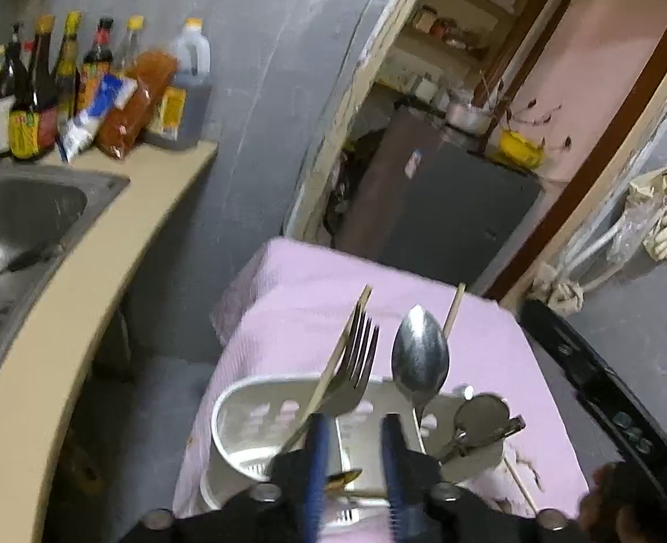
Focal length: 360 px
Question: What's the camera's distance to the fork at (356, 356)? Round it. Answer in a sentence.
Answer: Relative to the camera, the fork at (356, 356) sits at a depth of 17 cm.

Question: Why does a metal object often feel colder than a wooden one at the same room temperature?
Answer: Metal conducts heat away from your skin faster than wood does.

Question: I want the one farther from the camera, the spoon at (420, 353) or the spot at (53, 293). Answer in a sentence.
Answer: Between the spot at (53, 293) and the spoon at (420, 353), the one that lies farther from the camera is the spot at (53, 293).

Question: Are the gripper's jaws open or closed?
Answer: Open

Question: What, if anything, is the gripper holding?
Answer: Nothing

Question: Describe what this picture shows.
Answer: A kitchen with a white utensil holder on a pink-covered table, next to a counter with a sink and several bottles.

